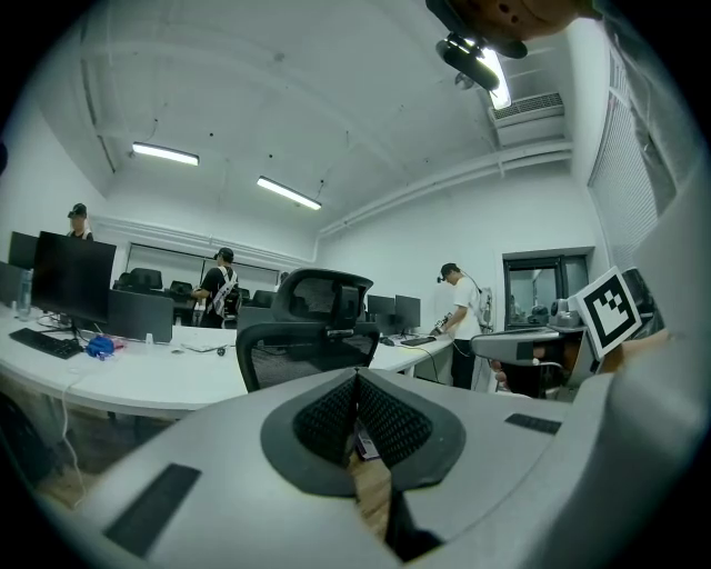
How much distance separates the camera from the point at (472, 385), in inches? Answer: 65.7 inches
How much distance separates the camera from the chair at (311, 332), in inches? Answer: 17.0 inches
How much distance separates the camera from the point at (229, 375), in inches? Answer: 20.5 inches
